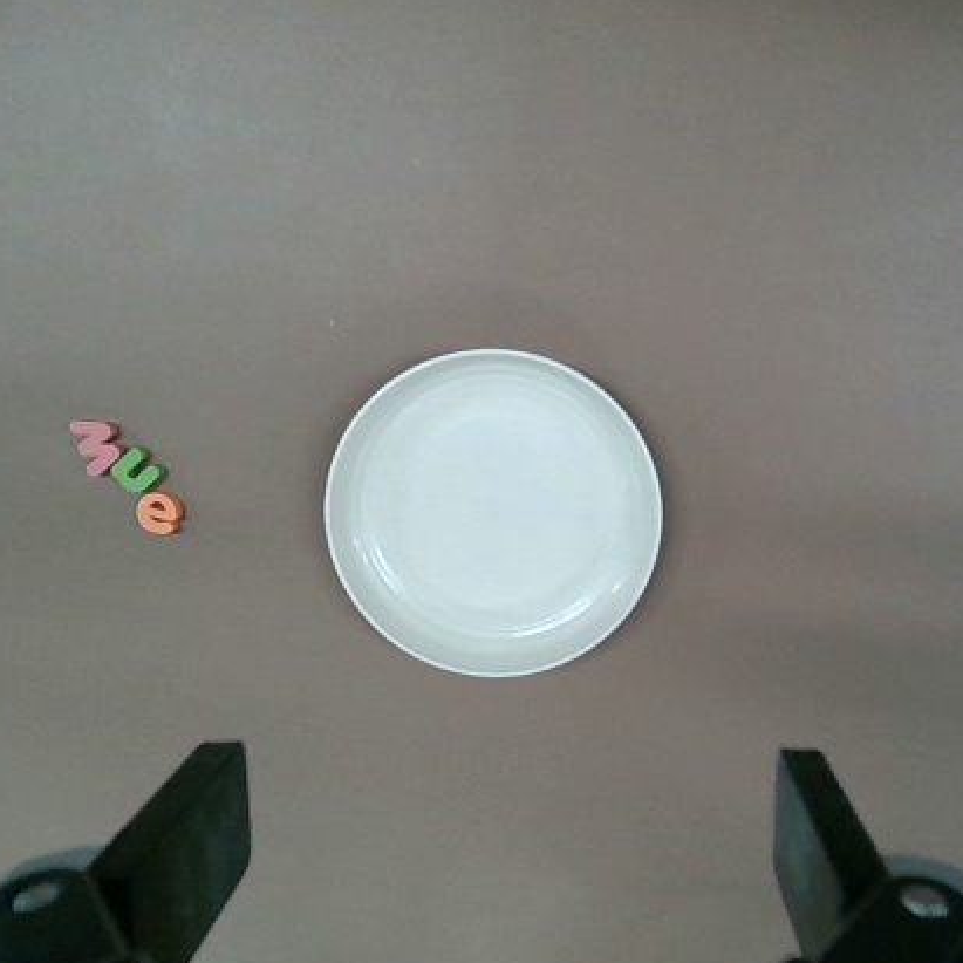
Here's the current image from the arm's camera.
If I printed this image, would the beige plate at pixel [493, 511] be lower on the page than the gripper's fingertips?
no
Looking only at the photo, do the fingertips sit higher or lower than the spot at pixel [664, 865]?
higher
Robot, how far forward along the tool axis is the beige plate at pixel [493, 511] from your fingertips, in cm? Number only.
38.9
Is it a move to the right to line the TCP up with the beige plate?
no
